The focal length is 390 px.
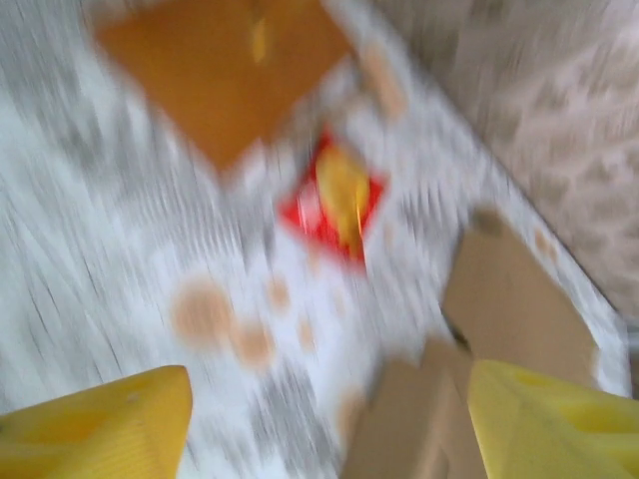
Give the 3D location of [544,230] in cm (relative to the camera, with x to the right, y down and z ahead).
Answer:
(35.1, -1.6, 61.2)

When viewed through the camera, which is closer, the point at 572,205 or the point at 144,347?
the point at 144,347

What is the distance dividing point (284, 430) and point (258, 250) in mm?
123

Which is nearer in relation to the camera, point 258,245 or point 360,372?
point 258,245

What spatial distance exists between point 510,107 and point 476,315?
268 millimetres

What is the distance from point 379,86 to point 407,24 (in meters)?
0.131

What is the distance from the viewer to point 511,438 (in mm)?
74

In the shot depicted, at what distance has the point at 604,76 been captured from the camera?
0.422 metres

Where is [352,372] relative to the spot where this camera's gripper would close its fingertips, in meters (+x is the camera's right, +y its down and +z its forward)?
(0.022, 0.071, 0.215)

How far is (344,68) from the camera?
373 millimetres

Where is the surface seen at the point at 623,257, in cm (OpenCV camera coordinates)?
(49.1, 2.9, 62.8)

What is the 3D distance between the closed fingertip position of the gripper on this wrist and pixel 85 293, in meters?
0.170

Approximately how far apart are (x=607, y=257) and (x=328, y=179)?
577 mm

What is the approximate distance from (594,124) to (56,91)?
546 millimetres

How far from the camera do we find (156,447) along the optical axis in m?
0.077

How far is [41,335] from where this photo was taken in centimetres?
19.0

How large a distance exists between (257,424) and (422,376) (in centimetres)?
13.9

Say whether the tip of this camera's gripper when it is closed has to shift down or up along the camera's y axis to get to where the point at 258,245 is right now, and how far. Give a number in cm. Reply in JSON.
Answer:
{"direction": "up", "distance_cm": 3.0}

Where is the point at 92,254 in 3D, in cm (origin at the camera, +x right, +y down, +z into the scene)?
(-12.6, 0.8, 21.1)

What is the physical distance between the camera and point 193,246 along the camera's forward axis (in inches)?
9.75

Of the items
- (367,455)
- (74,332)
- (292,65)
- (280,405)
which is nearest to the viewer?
(74,332)

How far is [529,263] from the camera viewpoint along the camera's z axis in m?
0.501

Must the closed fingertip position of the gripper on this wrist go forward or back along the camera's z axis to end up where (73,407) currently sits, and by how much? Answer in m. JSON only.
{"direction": "back", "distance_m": 0.022}

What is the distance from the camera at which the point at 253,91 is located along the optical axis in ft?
0.921

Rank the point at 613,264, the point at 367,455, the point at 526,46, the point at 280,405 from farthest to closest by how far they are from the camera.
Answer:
1. the point at 613,264
2. the point at 526,46
3. the point at 367,455
4. the point at 280,405

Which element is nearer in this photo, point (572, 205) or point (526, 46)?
point (526, 46)

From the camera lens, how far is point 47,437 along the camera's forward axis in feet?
0.216
